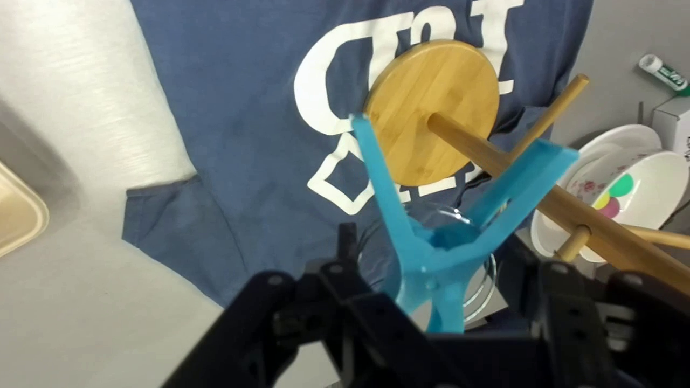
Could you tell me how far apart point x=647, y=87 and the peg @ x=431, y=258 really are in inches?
22.2 inches

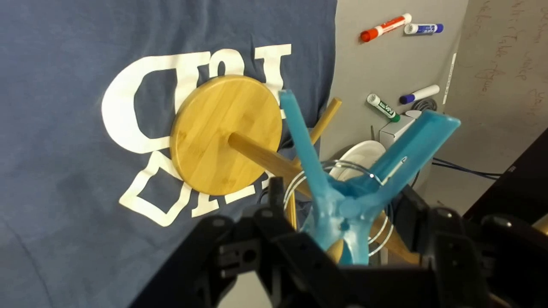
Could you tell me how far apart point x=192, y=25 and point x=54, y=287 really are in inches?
12.7 inches

